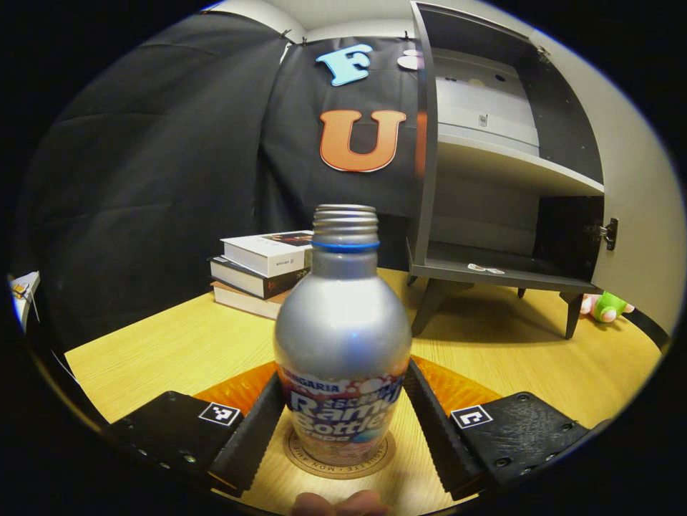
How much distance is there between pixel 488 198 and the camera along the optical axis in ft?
1.482

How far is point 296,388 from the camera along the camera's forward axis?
3.55 inches

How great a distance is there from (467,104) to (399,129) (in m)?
0.250

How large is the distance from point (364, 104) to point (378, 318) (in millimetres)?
853

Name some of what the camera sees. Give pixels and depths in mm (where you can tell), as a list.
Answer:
- round coaster (339,462)
- silver bottle (341,322): 86 mm
- dark grey cabinet (509,172): 295 mm
- plush toy (606,306)

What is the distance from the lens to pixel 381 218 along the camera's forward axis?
669 mm

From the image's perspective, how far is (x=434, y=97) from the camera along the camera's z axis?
0.215 m

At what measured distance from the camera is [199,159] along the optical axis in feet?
1.808

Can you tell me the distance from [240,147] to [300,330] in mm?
801

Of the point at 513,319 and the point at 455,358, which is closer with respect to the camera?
the point at 455,358

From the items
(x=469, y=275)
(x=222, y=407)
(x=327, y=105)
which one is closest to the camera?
(x=222, y=407)

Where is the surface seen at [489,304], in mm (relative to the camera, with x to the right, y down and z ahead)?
(353, 127, 463)

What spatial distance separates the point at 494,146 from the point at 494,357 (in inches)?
13.88

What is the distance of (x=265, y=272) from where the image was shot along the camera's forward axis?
340 mm

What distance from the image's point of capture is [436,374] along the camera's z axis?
0.107m

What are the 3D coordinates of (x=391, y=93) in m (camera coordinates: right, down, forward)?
(0.159, -0.680, 0.614)

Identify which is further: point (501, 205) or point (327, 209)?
point (501, 205)

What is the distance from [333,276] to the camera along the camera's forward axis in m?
0.095
